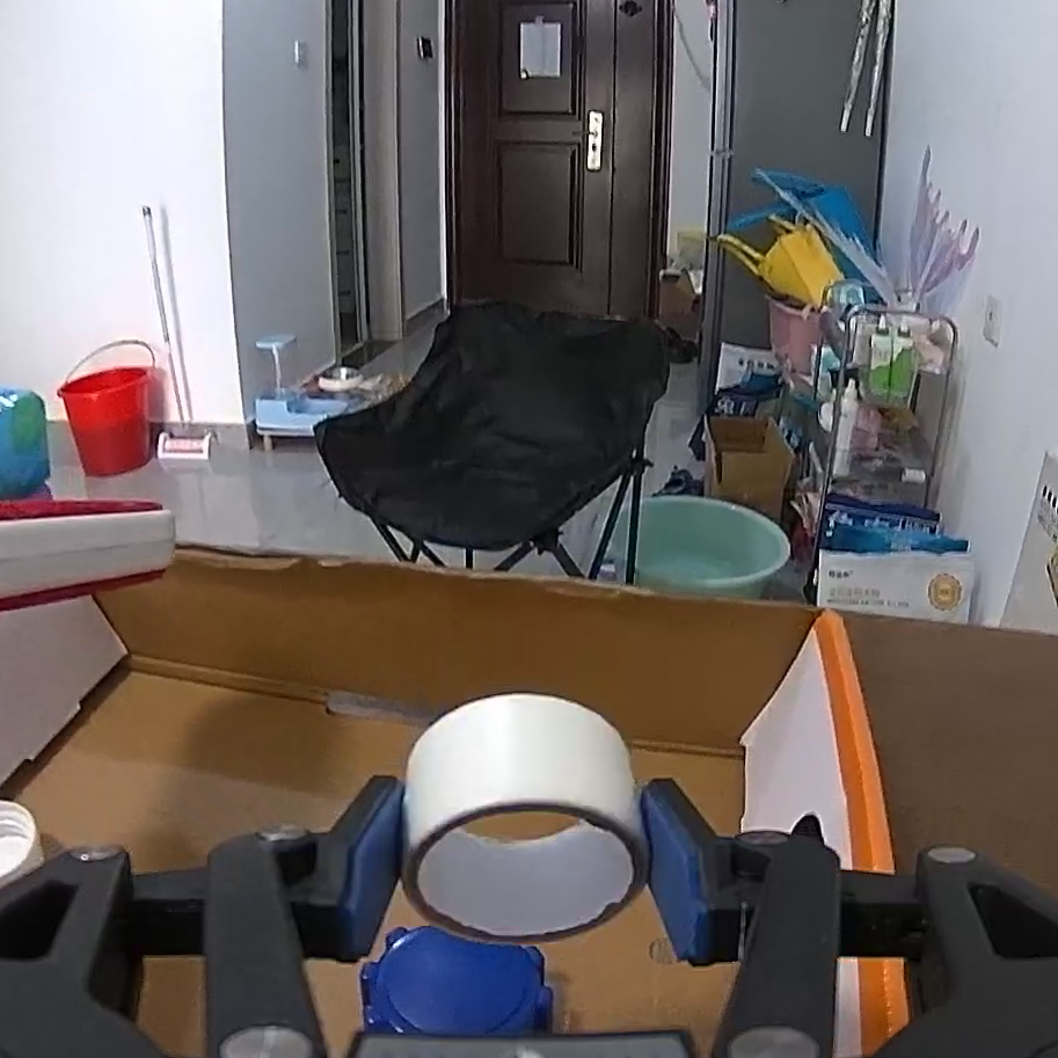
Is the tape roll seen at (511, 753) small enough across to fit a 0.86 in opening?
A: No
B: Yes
A: No
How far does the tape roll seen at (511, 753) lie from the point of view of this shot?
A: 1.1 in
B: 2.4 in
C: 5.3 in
C: 5.3 in
